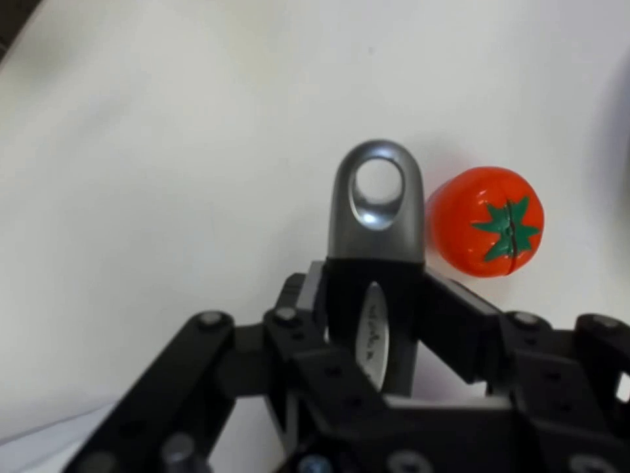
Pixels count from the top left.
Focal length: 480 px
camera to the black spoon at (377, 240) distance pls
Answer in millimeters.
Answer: 155
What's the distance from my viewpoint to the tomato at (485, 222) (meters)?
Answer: 0.246
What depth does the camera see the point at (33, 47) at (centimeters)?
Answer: 21.6
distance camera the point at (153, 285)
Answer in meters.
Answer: 0.250
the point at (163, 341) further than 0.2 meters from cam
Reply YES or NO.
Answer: YES
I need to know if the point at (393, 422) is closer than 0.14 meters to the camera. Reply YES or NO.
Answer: YES
